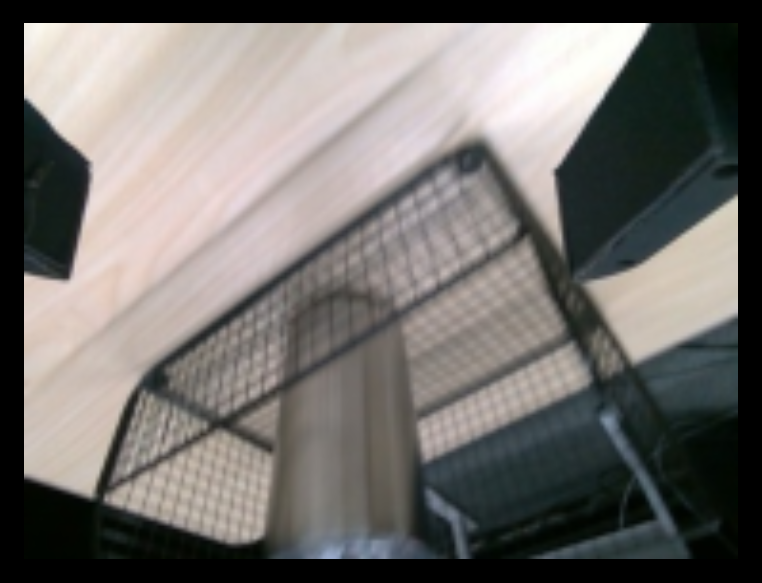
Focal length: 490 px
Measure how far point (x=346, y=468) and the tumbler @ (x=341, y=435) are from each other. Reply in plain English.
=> Between point (x=346, y=468) and the tumbler @ (x=341, y=435), the distance is 19mm.
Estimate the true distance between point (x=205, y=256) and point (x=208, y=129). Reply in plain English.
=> The Euclidean distance from point (x=205, y=256) to point (x=208, y=129) measures 87mm.
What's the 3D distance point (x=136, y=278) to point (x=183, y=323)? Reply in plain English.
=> The distance separating point (x=136, y=278) and point (x=183, y=323) is roughly 48mm.
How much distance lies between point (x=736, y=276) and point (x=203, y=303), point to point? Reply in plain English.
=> Going straight from point (x=736, y=276) to point (x=203, y=303) covers 399mm.
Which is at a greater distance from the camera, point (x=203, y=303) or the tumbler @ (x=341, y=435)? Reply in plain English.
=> When point (x=203, y=303) and the tumbler @ (x=341, y=435) are compared by camera distance, the farther is point (x=203, y=303).
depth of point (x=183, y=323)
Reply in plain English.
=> Relative to the camera, point (x=183, y=323) sits at a depth of 350mm.
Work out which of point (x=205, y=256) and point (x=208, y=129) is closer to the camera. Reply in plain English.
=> Between point (x=205, y=256) and point (x=208, y=129), the one closer to the camera is point (x=208, y=129).
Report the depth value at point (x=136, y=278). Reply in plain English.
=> Point (x=136, y=278) appears at a camera distance of 319mm.
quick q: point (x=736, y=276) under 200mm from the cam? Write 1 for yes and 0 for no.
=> 0
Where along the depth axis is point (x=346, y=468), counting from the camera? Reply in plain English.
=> The camera is separated from point (x=346, y=468) by 254mm.
